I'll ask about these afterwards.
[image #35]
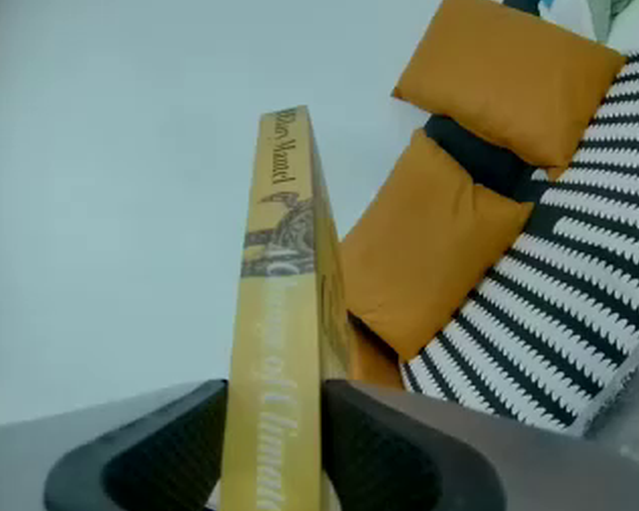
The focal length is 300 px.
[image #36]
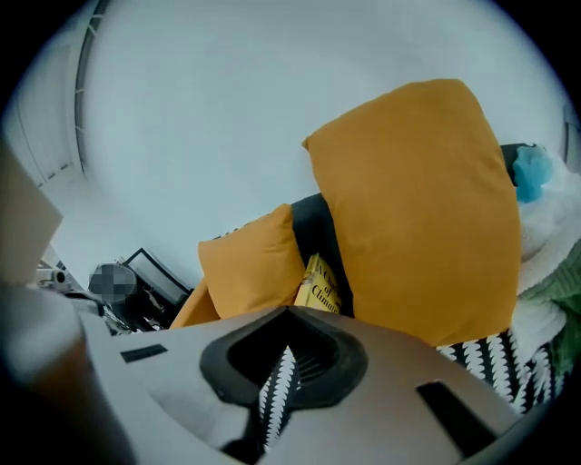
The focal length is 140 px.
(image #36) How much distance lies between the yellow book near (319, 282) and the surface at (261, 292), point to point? About 14.0 centimetres.
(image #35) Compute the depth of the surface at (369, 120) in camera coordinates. About 84.7 centimetres.
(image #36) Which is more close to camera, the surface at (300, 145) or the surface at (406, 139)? The surface at (406, 139).
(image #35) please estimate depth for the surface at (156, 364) About 121.0 centimetres.
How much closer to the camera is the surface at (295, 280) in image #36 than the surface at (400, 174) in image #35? 47.1 centimetres.
